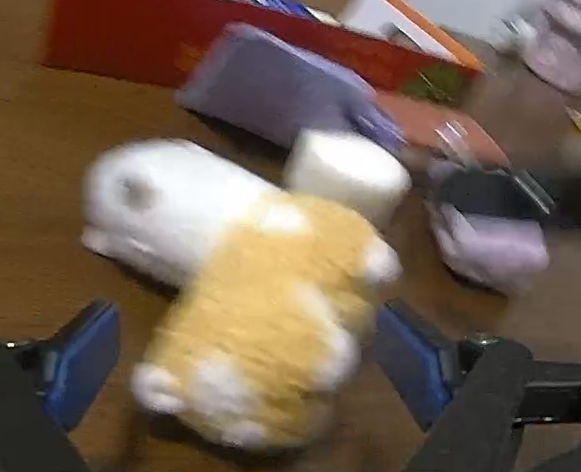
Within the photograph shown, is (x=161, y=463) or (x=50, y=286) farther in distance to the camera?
(x=50, y=286)

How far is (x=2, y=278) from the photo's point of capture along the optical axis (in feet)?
0.700

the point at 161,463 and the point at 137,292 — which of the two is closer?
the point at 161,463

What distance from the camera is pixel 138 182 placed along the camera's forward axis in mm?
225

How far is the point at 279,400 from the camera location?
6.86 inches

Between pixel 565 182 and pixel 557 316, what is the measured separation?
21.0cm

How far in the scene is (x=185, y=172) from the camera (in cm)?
22.8

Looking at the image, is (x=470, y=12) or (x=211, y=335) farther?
(x=470, y=12)

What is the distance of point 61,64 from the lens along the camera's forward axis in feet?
1.174

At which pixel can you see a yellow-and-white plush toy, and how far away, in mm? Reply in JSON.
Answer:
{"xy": [254, 312], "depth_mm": 178}

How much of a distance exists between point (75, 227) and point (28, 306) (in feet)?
0.173

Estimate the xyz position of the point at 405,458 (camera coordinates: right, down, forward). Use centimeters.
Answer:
(4.3, 8.3, 21.8)

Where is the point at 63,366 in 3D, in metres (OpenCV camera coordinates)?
(-0.042, 0.025, 0.110)

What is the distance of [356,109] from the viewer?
34.9cm

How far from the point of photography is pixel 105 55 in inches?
14.27

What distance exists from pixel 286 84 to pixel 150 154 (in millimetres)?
119

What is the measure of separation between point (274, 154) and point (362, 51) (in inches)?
4.28

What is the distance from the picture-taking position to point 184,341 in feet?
0.580
